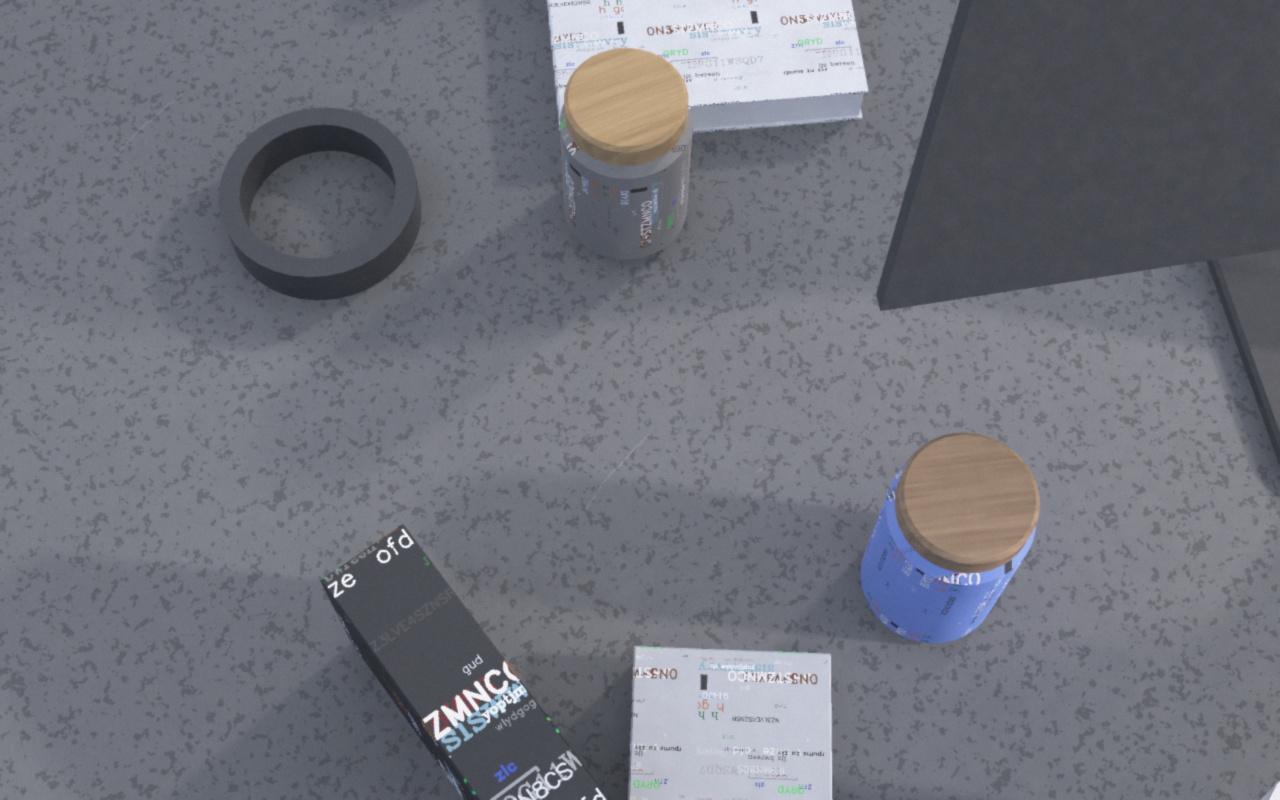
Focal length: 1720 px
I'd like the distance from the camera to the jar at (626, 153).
764 mm.
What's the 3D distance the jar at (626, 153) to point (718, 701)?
243 mm.
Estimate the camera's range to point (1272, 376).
819 mm.
